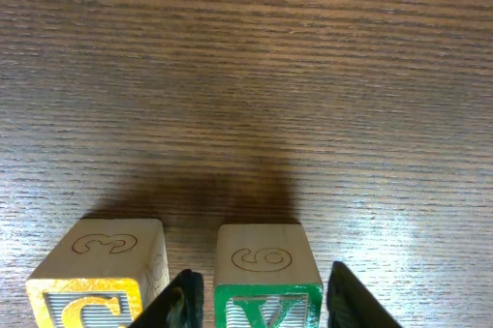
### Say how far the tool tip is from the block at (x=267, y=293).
13 millimetres

